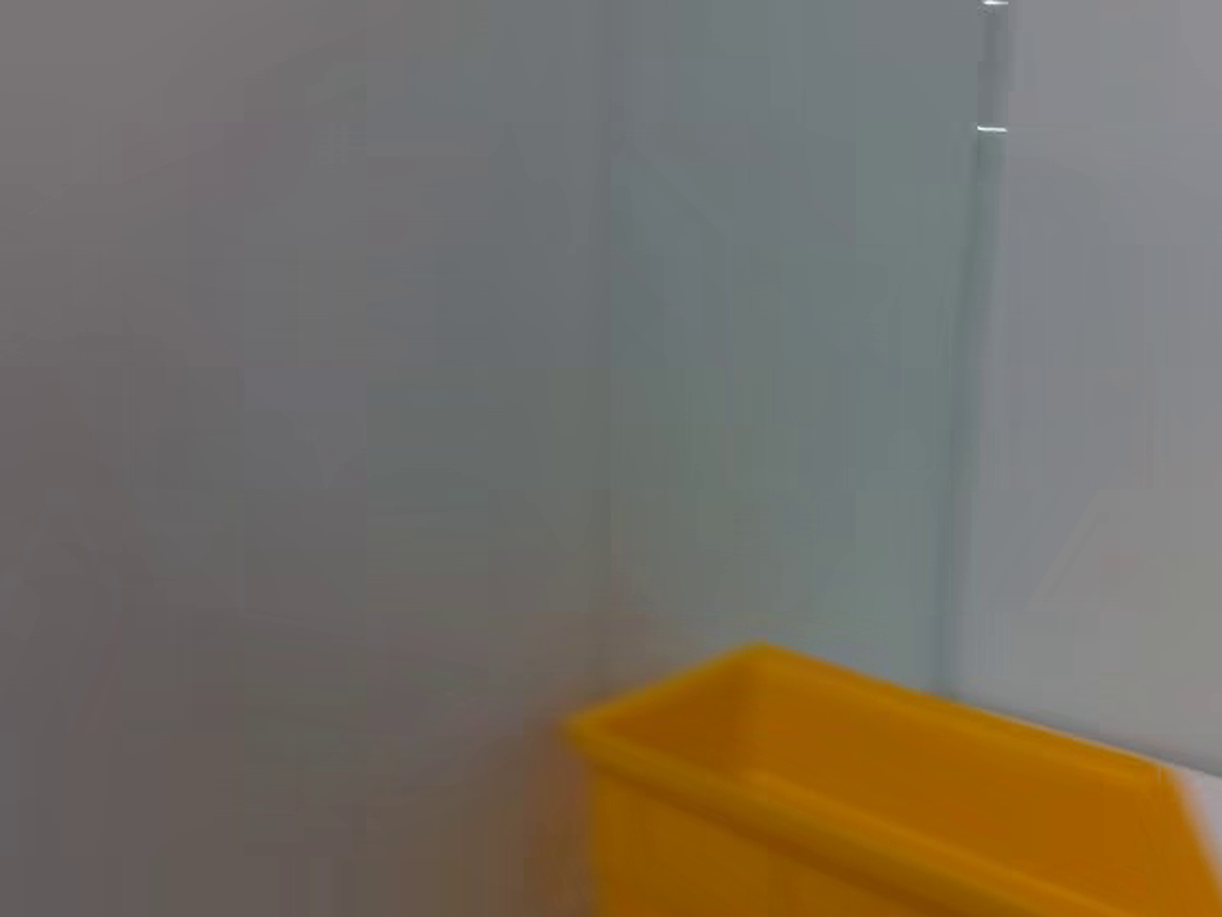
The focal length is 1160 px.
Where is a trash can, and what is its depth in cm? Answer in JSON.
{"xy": [879, 803], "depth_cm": 51.1}
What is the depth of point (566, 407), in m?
0.467
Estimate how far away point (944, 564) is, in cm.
81.5
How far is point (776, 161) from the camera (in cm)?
56.8
